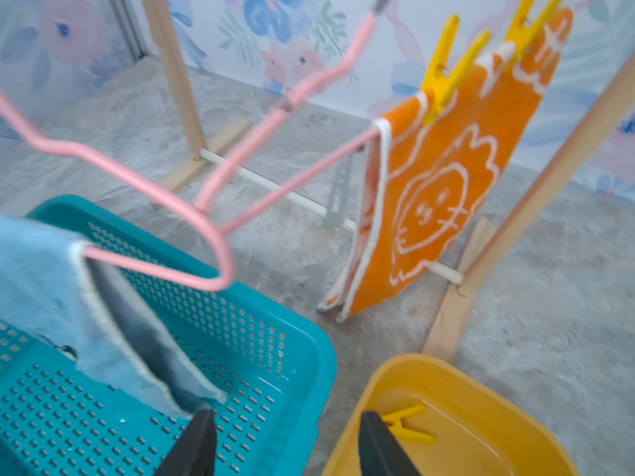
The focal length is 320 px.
What's the vertical misalignment between the gripper heading and the yellow bin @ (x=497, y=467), seen in the wrist cam? Reply in plain English. The gripper's vertical error to the yellow bin, expressed in its own frame, is 20.9 cm down.
What horizontal-and-vertical displacement aligns the gripper with the light blue spotted towel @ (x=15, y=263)? Reply in plain English. In the plane at right angles to the fingers, the tool must move to align with the light blue spotted towel by 14.8 cm left and 0.4 cm up.
Which way and how far, horizontally and vertically, to line the fingers up with the yellow clothespin @ (x=424, y=437)? Reply in plain English. To face the yellow clothespin @ (x=424, y=437) head-on, the hand should translate 11.8 cm right and 19.3 cm down.
Does the TCP fall short of the yellow bin after 20 cm along its heading? Nope.
Test item: indicate whether the yellow bin is located left or right of the gripper. Reply in plain English. The yellow bin is positioned to the gripper's right.
In the direction the fingers point, how far is the light blue spotted towel ahead of the jaws? Reply in plain English. The remaining forward travel before the fingers are even with the light blue spotted towel is 8.3 cm.
